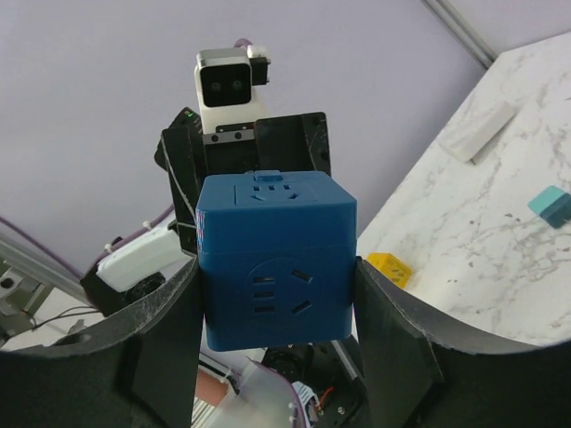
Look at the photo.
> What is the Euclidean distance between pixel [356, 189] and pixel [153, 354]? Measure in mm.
Around 864 mm, point to point.
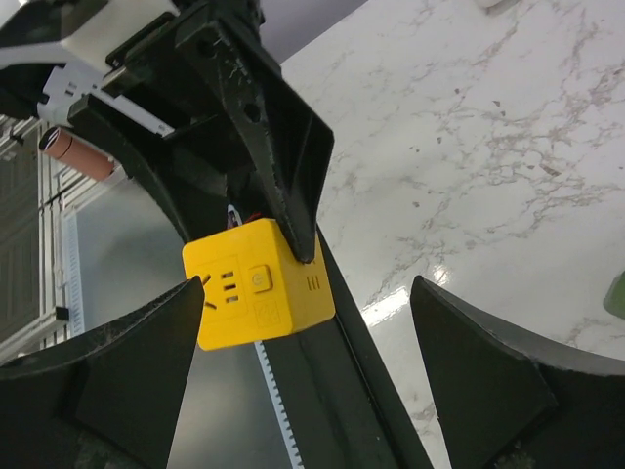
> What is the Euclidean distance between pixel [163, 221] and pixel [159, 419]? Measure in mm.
Around 677 mm, point to point.
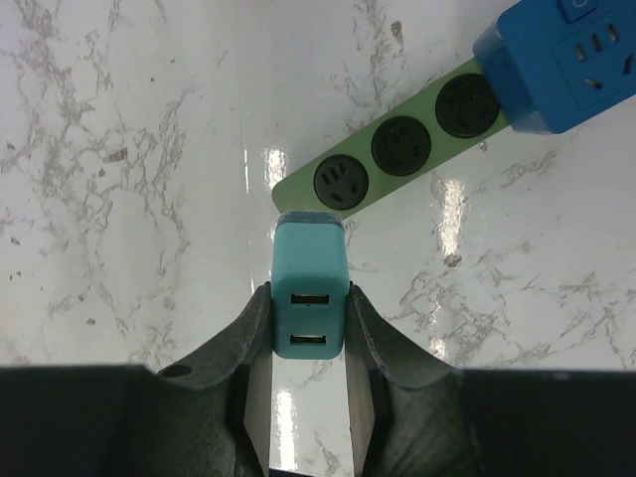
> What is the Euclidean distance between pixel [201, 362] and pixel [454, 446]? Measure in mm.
Around 56 mm, point to point.
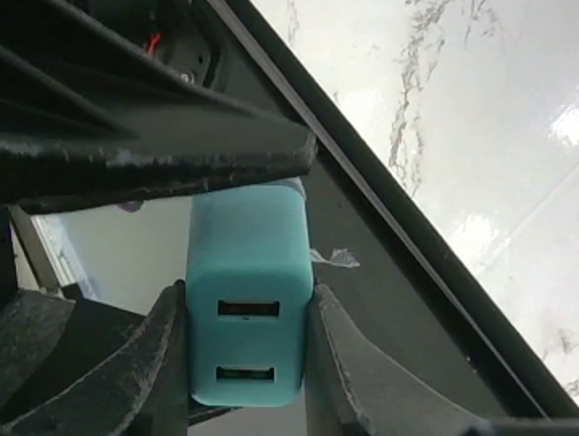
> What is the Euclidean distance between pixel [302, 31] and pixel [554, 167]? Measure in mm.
Around 173 mm, point to point.
